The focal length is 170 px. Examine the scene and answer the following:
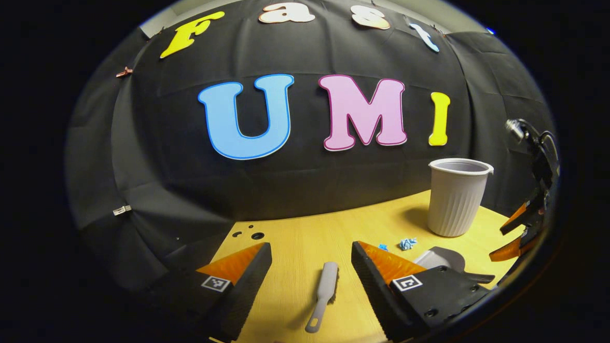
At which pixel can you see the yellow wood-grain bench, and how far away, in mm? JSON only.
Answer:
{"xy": [311, 234], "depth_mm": 587}

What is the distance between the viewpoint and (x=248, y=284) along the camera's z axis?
0.268ft

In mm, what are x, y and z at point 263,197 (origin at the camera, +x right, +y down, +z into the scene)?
(-171, 123, 654)

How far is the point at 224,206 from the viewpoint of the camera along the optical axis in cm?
64.4

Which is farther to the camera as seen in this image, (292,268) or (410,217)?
(410,217)

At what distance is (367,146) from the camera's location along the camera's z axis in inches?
25.77

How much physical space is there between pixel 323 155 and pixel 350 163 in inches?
4.85

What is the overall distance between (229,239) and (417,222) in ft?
2.552

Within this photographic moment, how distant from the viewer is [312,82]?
561 millimetres

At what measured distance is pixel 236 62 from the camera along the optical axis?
496mm

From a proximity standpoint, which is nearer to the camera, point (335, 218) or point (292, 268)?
point (292, 268)

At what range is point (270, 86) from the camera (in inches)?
21.29

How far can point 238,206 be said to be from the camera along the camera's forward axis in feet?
2.144

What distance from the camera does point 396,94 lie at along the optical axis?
60.4 centimetres

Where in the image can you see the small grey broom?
(323, 296)

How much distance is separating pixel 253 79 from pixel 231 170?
0.418 m

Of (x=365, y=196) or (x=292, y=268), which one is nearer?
(x=292, y=268)

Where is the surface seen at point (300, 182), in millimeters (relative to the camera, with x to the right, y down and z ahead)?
(-20, 51, 654)

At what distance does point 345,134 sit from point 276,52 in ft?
1.615
